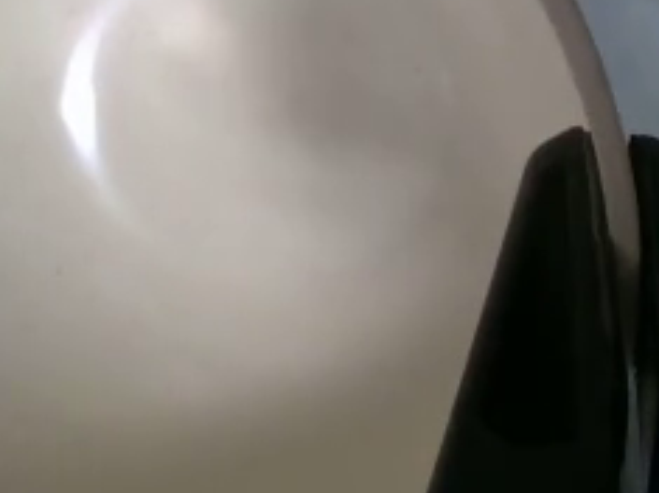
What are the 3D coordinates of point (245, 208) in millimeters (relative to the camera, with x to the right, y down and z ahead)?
(-15, -7, 184)

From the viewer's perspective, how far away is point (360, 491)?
158mm

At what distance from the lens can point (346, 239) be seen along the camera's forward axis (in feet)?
0.578

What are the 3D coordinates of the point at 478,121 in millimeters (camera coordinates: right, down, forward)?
(25, -21, 151)

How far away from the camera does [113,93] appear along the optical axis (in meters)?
0.186

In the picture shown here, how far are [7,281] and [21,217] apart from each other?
0.012 metres

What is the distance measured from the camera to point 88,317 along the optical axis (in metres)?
0.190

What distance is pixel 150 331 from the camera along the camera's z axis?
0.190 meters

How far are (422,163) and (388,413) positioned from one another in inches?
1.74

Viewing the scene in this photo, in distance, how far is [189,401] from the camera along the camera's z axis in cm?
18.5

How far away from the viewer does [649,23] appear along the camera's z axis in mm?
592

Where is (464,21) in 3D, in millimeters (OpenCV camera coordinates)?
(21, -36, 144)

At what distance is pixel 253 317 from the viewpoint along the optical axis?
0.609 ft

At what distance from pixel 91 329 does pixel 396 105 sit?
0.074 meters

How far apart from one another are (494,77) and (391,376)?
2.26 inches

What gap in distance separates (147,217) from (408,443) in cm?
7.0

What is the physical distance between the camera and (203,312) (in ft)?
0.620

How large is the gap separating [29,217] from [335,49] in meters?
0.067
